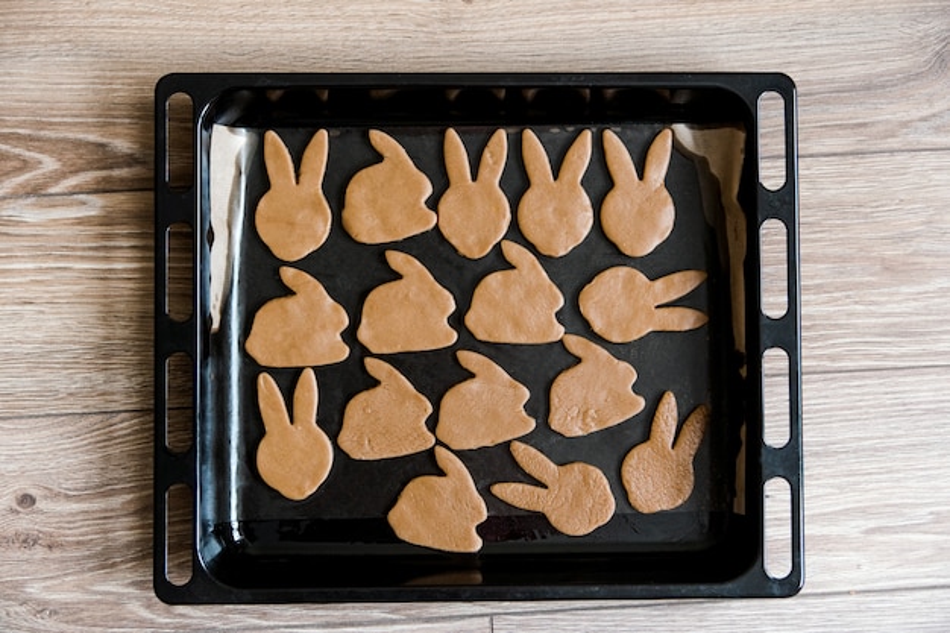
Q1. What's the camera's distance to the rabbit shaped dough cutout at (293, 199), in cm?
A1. 99.3cm

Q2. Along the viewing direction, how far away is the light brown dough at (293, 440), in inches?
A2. 38.8in

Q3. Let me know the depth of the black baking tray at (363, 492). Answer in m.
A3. 0.990m

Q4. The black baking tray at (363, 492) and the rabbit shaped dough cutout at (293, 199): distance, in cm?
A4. 21.6cm

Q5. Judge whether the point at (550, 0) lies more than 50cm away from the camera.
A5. yep

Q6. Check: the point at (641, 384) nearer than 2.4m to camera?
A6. yep

